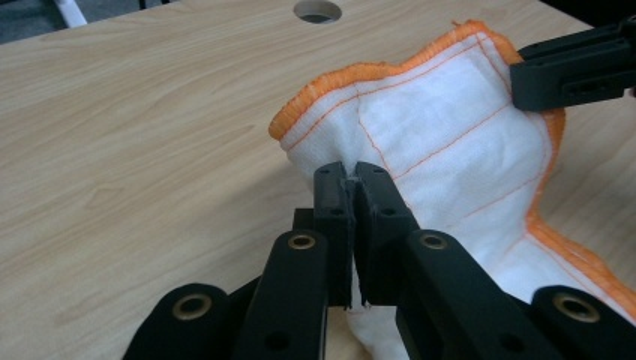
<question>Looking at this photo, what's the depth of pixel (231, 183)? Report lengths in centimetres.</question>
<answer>Approximately 20.4 centimetres.</answer>
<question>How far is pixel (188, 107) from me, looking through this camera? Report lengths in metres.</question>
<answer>I'd say 0.240 metres.</answer>
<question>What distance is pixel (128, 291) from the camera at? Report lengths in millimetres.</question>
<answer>I'd say 162 millimetres.</answer>
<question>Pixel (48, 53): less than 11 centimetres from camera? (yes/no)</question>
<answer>No</answer>
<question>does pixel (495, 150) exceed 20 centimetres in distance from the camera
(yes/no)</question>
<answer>No</answer>
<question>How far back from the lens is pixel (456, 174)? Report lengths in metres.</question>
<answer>The depth is 0.129 metres.</answer>
